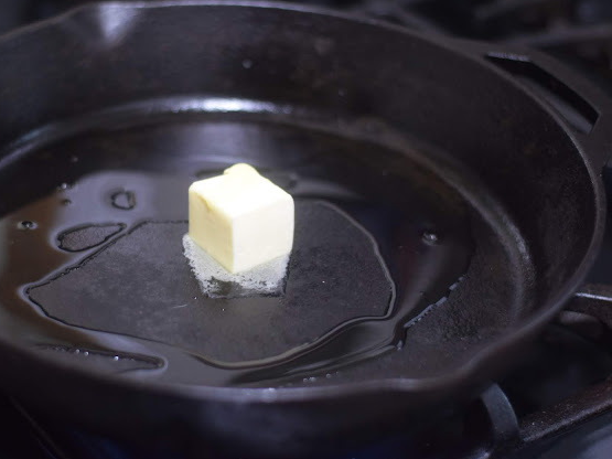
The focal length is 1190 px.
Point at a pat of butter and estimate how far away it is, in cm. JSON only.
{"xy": [240, 219], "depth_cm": 46.0}
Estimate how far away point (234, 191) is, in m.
0.47
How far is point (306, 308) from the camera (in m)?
0.46
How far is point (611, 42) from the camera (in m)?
0.62
